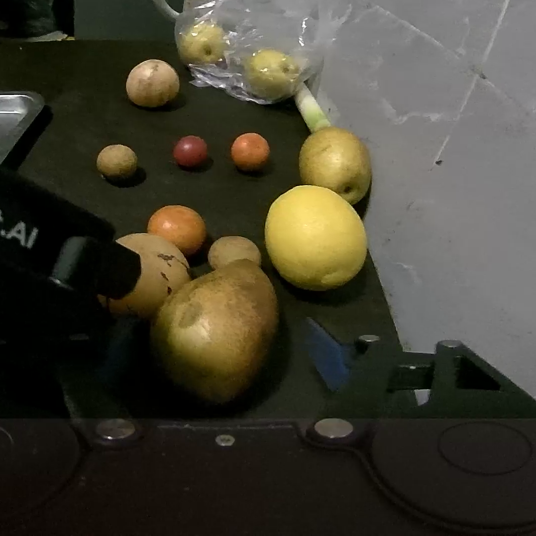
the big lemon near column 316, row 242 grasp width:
5.6 centimetres.
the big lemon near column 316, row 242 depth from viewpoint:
18.7 centimetres.
